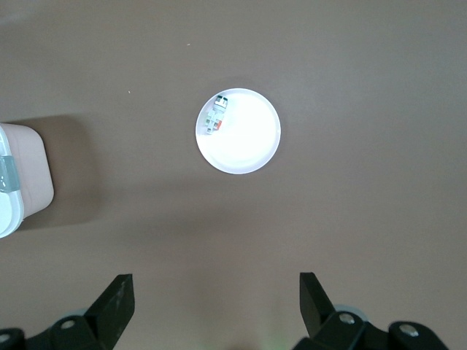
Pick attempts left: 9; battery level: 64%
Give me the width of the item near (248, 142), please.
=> Maybe 7.3 inches.
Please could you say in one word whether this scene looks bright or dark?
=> Bright
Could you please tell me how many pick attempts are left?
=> There are 9 pick attempts left.
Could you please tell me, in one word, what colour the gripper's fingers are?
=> Black
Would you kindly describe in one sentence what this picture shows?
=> A round white plate with a small item on it sits on a plain greyish surface, with part of a pale container at the left and two gripper fingers at the bottom.
